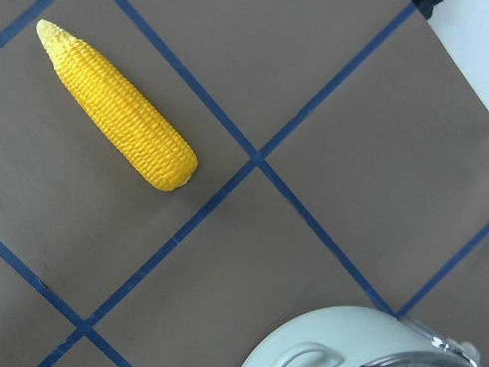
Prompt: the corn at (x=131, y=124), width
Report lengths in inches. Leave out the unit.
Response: 1.8

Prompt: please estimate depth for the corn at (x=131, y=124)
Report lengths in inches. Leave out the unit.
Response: 15.4

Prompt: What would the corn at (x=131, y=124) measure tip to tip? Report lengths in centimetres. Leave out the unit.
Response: 18.4

